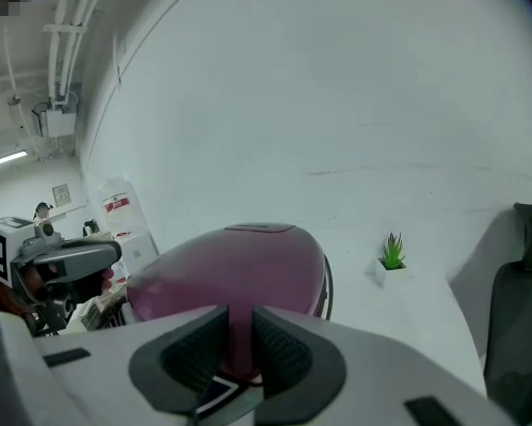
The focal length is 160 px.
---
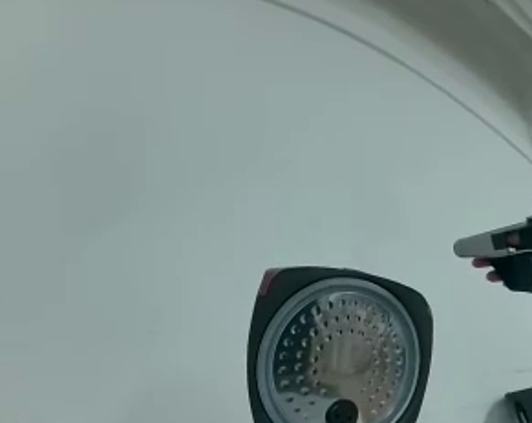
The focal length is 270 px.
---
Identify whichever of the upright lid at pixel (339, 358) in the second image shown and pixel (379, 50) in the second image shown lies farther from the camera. pixel (379, 50) in the second image shown
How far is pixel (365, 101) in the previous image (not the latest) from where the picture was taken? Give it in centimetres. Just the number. 34.6
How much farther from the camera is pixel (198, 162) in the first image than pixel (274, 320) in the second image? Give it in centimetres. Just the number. 33.1
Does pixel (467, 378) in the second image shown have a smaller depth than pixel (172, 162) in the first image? Yes.
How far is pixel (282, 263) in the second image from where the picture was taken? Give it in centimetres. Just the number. 56.6
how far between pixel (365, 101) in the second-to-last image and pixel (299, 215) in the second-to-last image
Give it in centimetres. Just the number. 36.9
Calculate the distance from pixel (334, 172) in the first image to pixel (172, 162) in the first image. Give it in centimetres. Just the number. 73.5
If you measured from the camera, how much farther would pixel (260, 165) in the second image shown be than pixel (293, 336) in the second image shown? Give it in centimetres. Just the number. 34.6
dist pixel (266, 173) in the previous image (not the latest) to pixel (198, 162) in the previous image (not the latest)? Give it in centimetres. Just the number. 32.0
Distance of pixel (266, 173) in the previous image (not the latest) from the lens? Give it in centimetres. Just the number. 52.5
